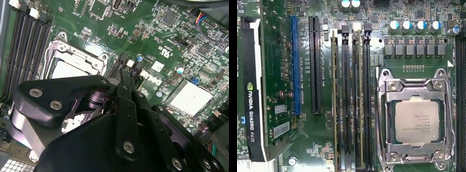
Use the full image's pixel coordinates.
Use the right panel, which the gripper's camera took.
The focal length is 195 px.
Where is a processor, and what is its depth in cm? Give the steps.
Position in the image: (416, 121)
Opposite edges: (416, 96), (416, 146)
Size in pixels = 146 - 96 = 50 px
Actual size ≈ 4.8 cm
Depth = focal length · actual size / size in pixels = 195 · 4.8 / 50 = 18.7 cm
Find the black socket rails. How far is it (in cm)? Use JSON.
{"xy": [345, 106], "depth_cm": 18.8}
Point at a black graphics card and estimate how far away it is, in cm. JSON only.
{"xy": [253, 82], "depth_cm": 11.7}
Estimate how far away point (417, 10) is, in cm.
19.0
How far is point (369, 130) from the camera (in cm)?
19.0
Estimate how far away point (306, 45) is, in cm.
18.6
